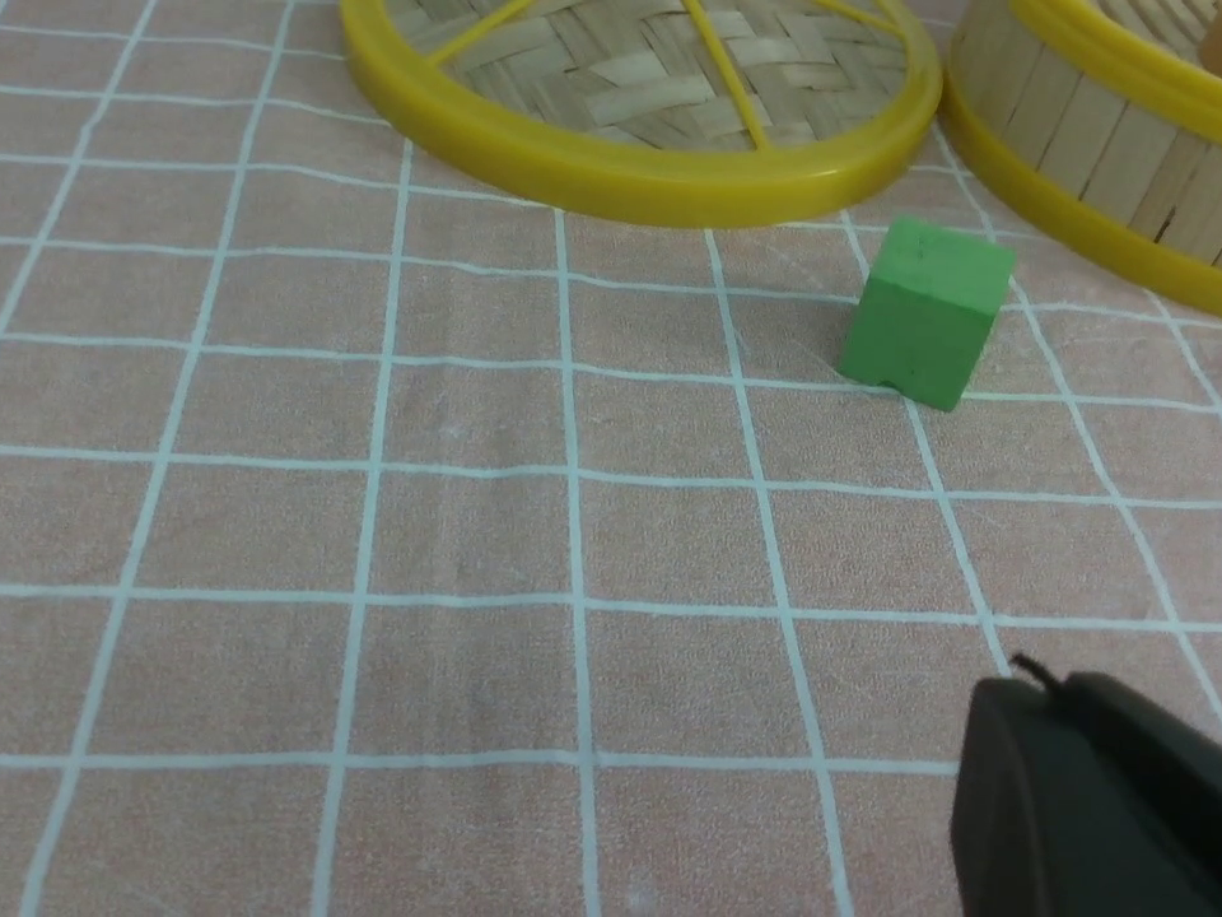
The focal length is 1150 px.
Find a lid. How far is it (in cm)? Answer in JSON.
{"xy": [654, 178], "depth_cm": 35.4}
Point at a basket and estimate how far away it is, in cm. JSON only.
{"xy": [1175, 192], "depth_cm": 35.5}
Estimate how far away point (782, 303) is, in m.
0.345
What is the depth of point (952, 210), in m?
0.391
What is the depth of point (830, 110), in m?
0.389
